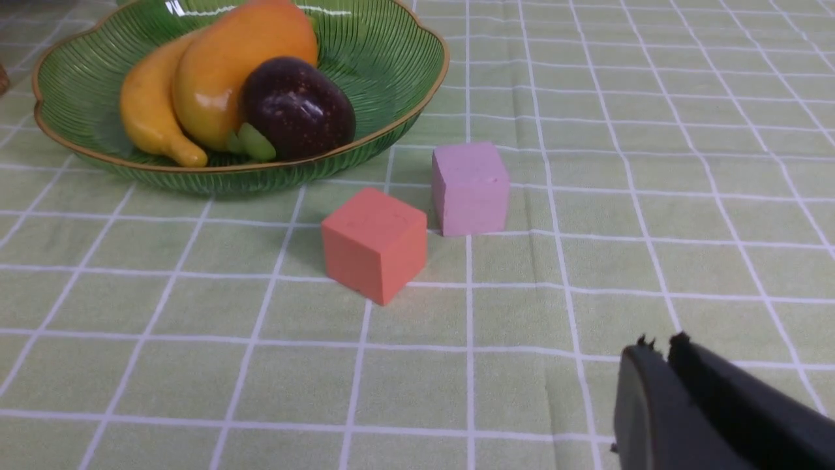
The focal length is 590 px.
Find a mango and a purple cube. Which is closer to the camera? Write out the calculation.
Mango: pixel (265, 31), depth ≈ 36.0 cm
Purple cube: pixel (471, 180), depth ≈ 29.7 cm
Comparison: 29.7 < 36.0
Answer: purple cube
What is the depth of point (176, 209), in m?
0.33
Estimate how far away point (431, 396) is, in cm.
24.7
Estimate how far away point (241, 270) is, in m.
0.30
